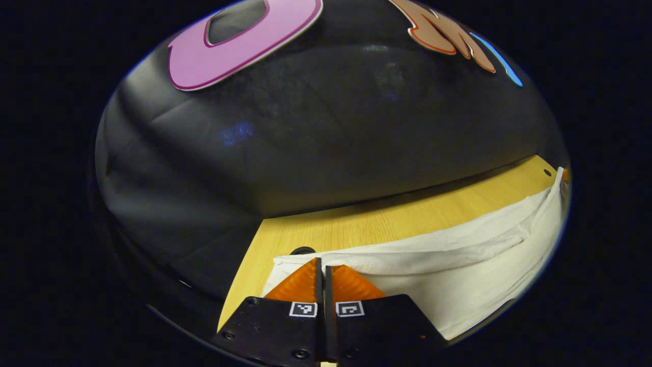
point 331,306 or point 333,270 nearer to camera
point 331,306
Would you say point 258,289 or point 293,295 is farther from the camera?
point 258,289
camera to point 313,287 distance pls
~0.085 metres
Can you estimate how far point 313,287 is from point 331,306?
~0.022 metres
